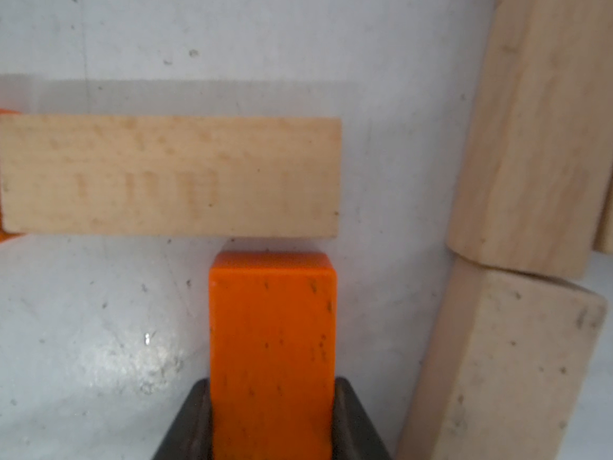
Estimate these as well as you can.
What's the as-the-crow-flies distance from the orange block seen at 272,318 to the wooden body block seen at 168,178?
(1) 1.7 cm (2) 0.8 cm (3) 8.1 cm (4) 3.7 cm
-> 4
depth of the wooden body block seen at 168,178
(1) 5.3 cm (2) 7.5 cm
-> 2
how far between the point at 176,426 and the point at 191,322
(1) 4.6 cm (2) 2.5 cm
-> 2
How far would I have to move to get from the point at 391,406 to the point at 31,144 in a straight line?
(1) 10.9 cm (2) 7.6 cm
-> 1
